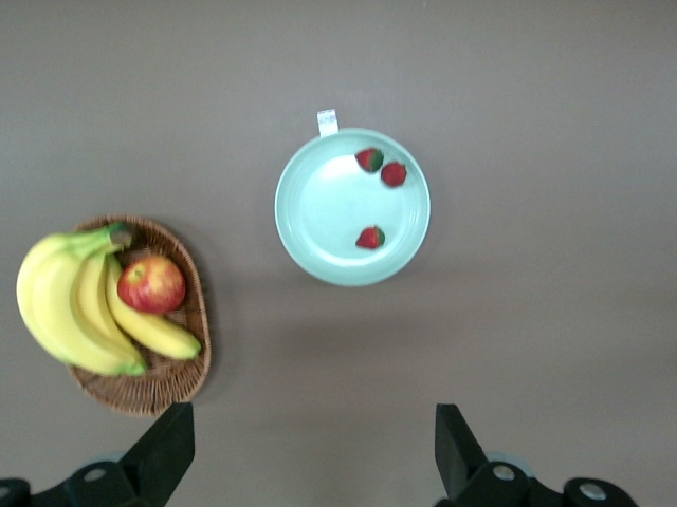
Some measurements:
If a label said the red apple is longer than the pale mint-green plate at pixel (328,200), would the label be inaccurate?
Answer: Yes.
The red apple would vanish from the frame earliest under a pan in which direction, right or left?
Answer: Right.
Suppose the red apple leans over sideways onto the red strawberry at pixel (370,158). Which side of the red apple should be propped, left or right, camera's view?
Answer: Right.
If your backpack had only a little room left, which would be easier to squeeze in: the pale mint-green plate at pixel (328,200) or the red apple?
Answer: The red apple.
